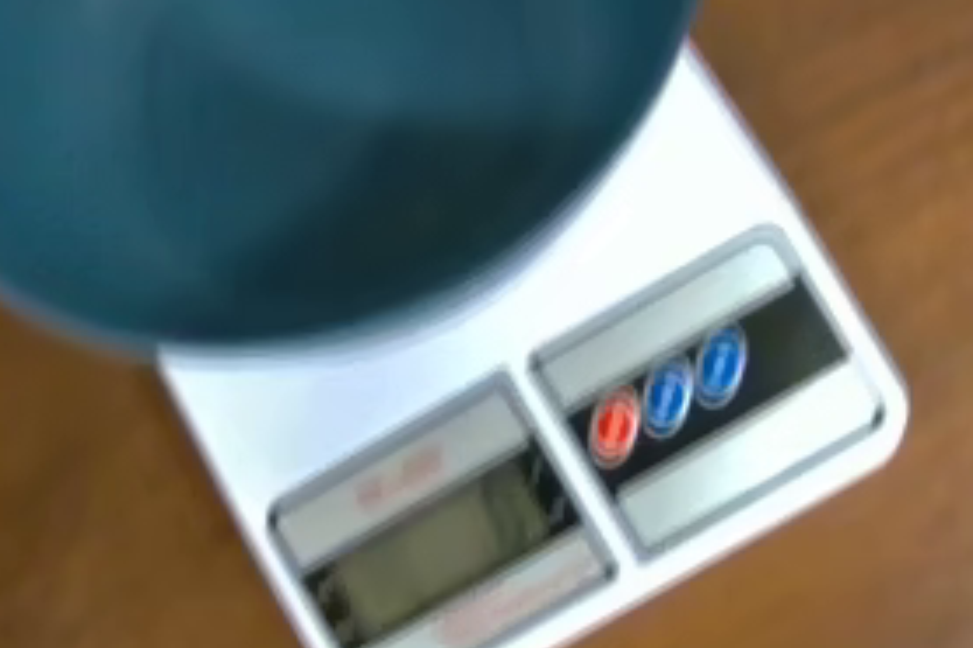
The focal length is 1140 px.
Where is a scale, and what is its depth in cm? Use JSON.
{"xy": [491, 467], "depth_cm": 27.4}
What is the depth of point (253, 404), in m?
0.281
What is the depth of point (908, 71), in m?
0.295
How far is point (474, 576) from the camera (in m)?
0.274
